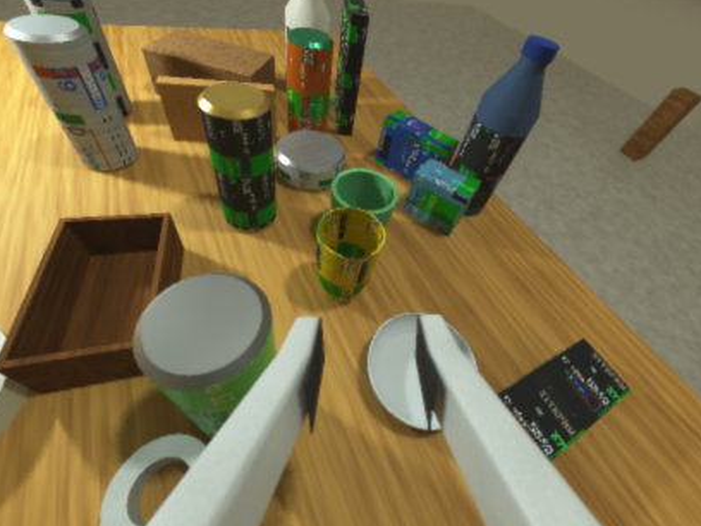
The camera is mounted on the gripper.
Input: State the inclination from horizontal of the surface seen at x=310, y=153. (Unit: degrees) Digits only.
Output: 0
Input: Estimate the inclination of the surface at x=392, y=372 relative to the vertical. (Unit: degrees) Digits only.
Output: 90
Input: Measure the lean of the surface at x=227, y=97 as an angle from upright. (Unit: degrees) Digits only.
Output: 90
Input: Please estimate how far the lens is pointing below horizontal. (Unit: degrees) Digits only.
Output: 53
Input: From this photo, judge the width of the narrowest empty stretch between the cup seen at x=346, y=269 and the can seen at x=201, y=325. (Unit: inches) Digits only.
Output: 3
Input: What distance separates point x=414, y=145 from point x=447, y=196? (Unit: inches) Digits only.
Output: 4
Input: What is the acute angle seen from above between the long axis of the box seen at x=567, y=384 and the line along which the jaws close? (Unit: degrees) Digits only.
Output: 27
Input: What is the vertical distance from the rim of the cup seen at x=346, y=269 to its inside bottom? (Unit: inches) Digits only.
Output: 3
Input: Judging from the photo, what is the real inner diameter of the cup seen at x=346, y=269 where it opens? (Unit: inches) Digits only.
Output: 2
